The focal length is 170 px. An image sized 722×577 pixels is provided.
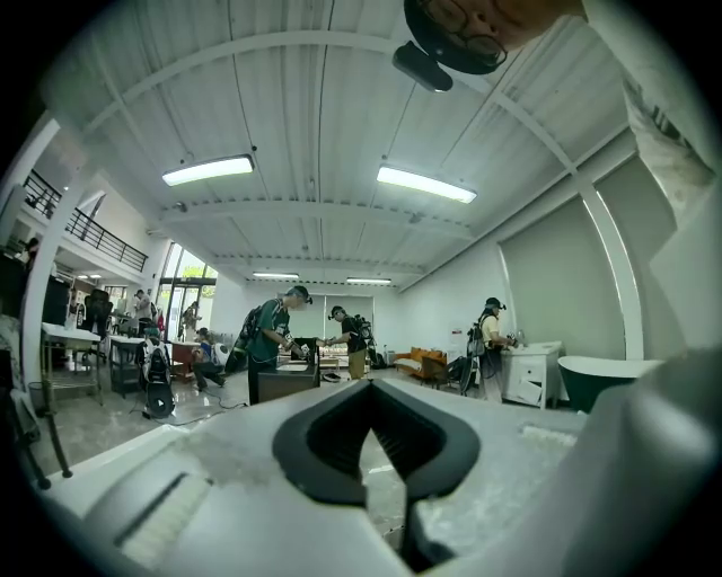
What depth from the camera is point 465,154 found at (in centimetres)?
138.1

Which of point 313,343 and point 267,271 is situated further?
point 267,271

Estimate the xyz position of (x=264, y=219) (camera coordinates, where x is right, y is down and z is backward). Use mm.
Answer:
(-1658, -1212, -2375)

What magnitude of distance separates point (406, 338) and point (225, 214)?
17.614 feet

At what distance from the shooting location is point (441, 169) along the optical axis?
5.298 feet

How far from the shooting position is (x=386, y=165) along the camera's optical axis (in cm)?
135.8

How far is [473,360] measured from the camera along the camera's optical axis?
1.927 m

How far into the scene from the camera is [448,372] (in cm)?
248.4

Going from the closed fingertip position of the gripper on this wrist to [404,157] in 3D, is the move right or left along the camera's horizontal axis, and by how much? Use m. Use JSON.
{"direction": "right", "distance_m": 0.386}

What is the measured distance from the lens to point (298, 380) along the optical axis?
4.123ft

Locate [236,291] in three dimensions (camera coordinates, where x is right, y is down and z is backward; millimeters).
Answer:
(-3999, -86, -4456)

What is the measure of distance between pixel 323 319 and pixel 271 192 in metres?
3.790

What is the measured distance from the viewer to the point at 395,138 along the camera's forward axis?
129.7 centimetres

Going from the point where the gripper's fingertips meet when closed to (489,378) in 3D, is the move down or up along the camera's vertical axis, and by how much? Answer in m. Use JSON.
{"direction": "down", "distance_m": 0.999}

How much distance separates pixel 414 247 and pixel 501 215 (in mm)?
1728

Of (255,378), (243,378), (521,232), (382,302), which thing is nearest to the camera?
(255,378)

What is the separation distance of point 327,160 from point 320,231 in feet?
4.581

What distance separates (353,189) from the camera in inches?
77.99

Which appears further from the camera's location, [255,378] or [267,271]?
[267,271]

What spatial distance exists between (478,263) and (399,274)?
86.68 inches

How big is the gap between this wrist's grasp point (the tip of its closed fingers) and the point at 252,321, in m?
1.801

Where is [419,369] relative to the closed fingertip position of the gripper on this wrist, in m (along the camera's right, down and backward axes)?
(1.209, 1.722, -3.638)

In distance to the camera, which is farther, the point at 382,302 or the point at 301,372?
the point at 382,302

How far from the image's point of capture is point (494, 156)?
130.2cm

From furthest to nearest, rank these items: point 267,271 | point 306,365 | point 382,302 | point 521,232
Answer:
point 382,302
point 267,271
point 521,232
point 306,365

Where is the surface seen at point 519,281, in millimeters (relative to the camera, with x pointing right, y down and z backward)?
(2333, -200, -2106)

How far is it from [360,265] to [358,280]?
1.504ft
